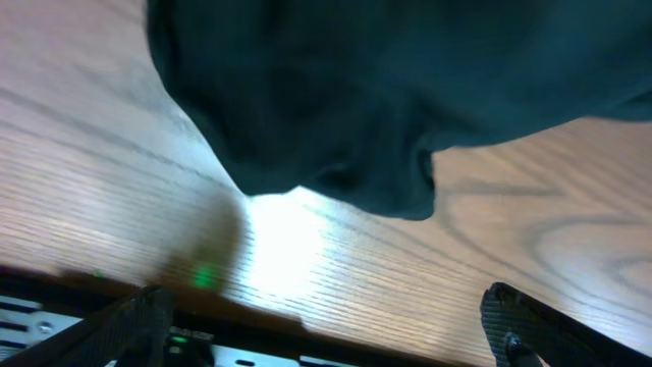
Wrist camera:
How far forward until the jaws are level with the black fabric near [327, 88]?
roughly 0.134 m

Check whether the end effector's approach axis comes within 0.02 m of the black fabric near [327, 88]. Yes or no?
no

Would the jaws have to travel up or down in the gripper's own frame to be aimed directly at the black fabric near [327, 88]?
up

